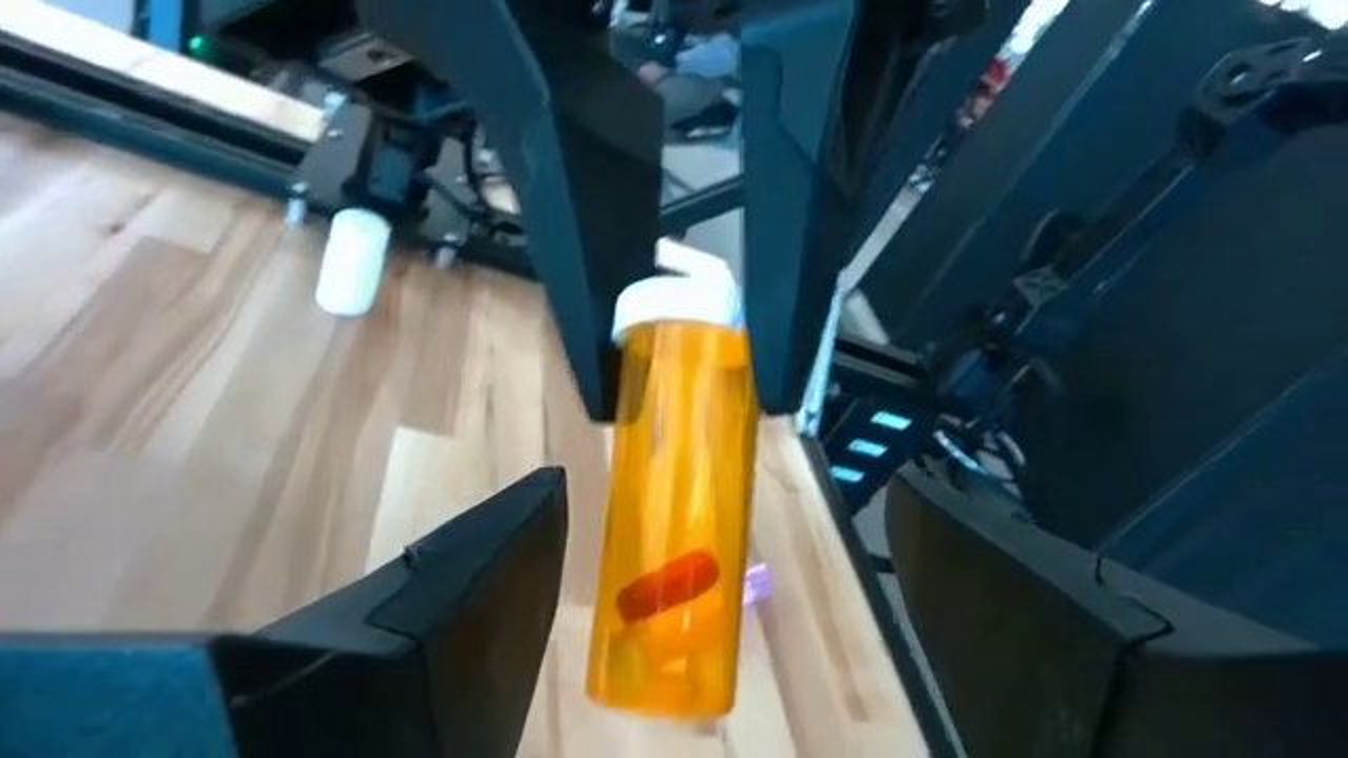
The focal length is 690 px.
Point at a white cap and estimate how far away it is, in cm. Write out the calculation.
Pixel: (662, 297)
Edge pixels: (616, 312), (737, 295)
Span in pixels = √((737 − 616)² + (312 − 295)²) = 122 px
True span ≈ 1.9 cm
Distance from the camera = focal length × true span / span in pixels = 690 × 1.9 / 122 = 10.7 cm
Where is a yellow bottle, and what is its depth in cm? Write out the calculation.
Pixel: (685, 434)
Edge pixels: (659, 713), (693, 277)
Span in pixels = √((693 − 659)² + (713 − 277)²) = 437 px
True span ≈ 6.2 cm
Distance from the camera = focal length × true span / span in pixels = 690 × 6.2 / 437 = 9.8 cm
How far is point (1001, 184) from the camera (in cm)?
275.8
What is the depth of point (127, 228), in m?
0.414
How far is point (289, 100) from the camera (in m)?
0.617
